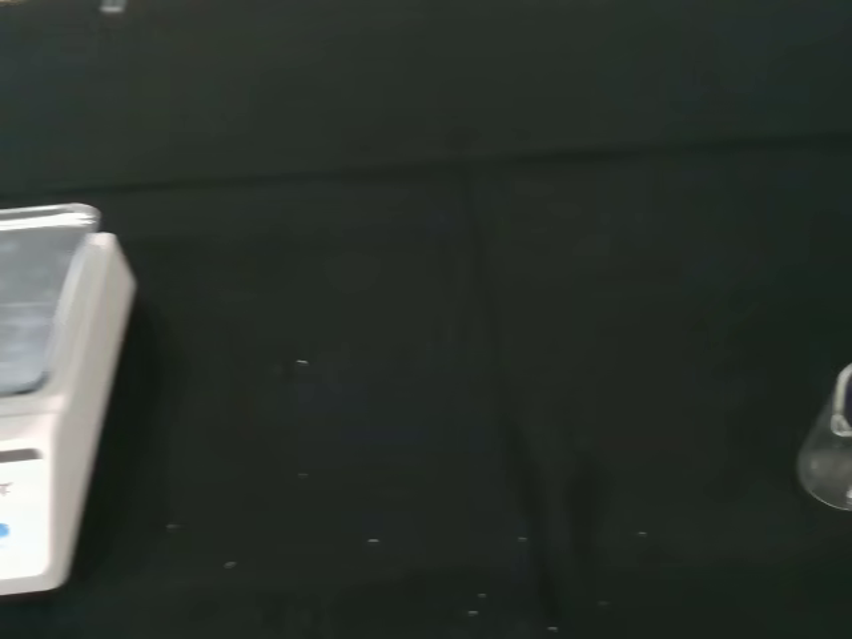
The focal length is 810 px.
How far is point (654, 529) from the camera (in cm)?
46.7
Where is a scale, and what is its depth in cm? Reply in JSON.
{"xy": [53, 400], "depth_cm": 45.7}
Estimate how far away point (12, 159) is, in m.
0.70
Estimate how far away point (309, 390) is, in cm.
53.6
